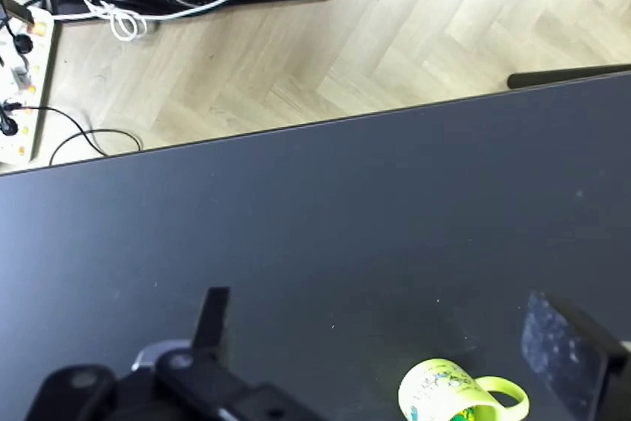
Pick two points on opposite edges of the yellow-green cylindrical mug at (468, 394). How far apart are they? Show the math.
Actual size ≈ 13.3 cm
Endpoints: (398, 394), (527, 394)
Apparent size = 527 - 398 = 129 px
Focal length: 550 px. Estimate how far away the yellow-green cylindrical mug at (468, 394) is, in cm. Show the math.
Depth = focal length · actual size / apparent size = 550 · 13.3 / 129 = 56.7 cm
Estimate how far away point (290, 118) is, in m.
1.30
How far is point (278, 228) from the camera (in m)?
0.55
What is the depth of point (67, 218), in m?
0.51
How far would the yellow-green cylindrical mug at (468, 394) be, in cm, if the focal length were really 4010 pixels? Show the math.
Depth = focal length · actual size / apparent size = 4010 · 13.3 / 129 = 413.4 cm
